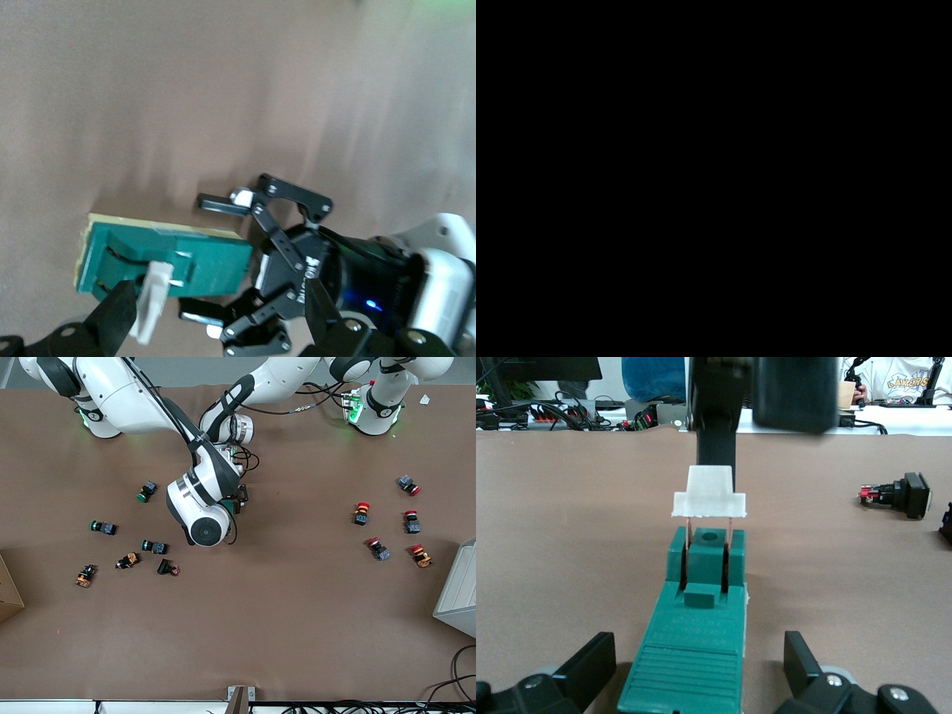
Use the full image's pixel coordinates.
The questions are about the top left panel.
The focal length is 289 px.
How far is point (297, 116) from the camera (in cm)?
26.6
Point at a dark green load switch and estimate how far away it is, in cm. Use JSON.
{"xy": [212, 261], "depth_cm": 21.2}
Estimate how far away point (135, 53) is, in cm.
18.2
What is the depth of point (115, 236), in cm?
17.0
